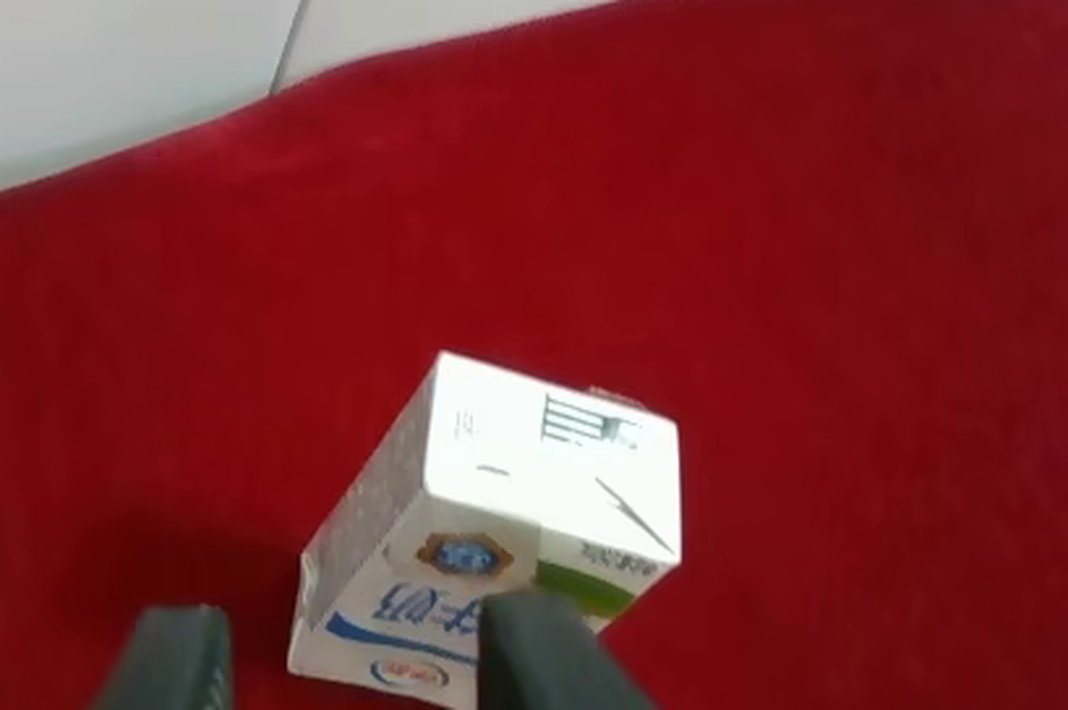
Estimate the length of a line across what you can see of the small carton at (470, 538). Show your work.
True size ≈ 8.6 cm
Opposite edges: (337, 504), (650, 586)
Size in the image = √((650 - 337)² + (586 - 504)²) = 324 px
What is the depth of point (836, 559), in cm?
51.6
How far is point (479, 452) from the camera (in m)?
0.37
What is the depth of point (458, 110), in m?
0.59
